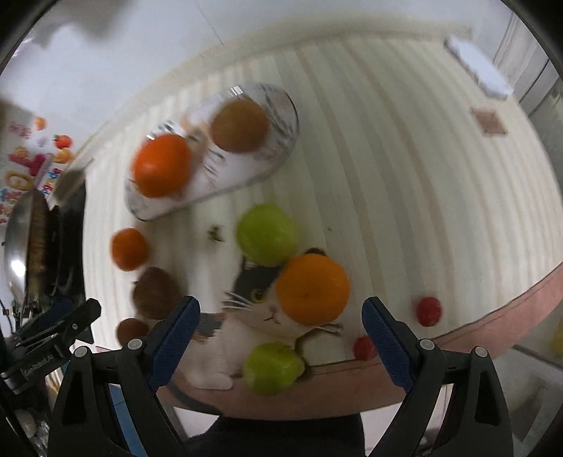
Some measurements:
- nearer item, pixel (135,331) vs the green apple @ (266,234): green apple @ (266,234)
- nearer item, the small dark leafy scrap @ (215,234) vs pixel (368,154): pixel (368,154)
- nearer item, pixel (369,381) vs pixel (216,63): pixel (369,381)
